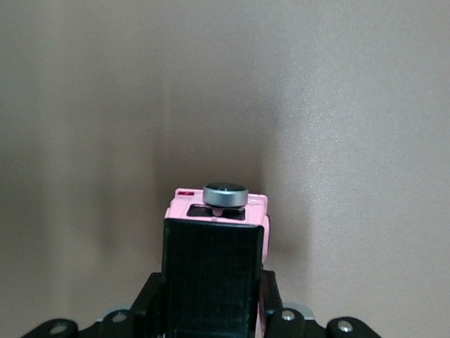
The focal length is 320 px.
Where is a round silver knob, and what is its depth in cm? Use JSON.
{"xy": [226, 195], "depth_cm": 13.7}
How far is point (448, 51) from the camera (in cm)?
16.0
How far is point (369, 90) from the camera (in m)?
0.165
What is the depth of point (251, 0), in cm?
16.4
